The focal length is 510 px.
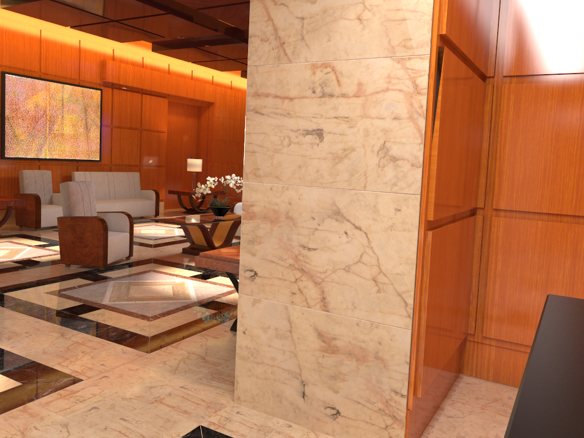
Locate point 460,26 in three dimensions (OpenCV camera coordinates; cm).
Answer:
(79, -81, 237)

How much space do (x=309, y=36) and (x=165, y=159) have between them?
32.6 feet

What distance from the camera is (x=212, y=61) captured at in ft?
33.8

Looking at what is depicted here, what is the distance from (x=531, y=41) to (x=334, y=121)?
1439 mm

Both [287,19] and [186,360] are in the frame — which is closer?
[287,19]

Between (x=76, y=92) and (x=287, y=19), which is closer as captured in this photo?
(x=287, y=19)

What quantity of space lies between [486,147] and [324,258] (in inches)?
53.9

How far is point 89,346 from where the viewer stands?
11.3 feet

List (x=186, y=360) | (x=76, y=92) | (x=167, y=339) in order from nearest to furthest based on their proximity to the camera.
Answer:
(x=186, y=360) → (x=167, y=339) → (x=76, y=92)

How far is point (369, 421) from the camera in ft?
7.69

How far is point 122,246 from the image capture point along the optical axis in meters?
6.04

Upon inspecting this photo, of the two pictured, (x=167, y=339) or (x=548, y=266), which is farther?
(x=167, y=339)

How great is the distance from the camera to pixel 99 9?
6.96m

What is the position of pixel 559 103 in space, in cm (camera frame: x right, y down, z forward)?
(153, -54, 289)

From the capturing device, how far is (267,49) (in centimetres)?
254

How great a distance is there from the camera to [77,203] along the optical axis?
230 inches

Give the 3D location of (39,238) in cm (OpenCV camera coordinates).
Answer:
(-376, 59, 751)

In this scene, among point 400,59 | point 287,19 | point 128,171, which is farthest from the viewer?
point 128,171

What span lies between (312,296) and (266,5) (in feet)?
4.82

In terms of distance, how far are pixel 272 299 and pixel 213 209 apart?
14.8 ft

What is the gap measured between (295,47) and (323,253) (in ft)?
3.31

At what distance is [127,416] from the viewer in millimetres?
2548

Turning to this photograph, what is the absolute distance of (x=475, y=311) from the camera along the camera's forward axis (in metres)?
3.17
